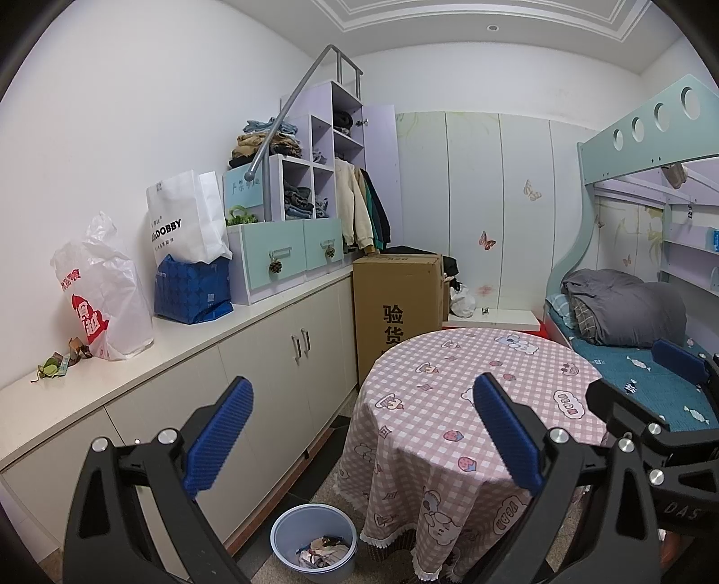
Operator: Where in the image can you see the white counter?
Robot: (188,341)
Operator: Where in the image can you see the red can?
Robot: I don't see any red can in this image.
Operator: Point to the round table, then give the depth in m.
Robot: (434,408), 0.472 m
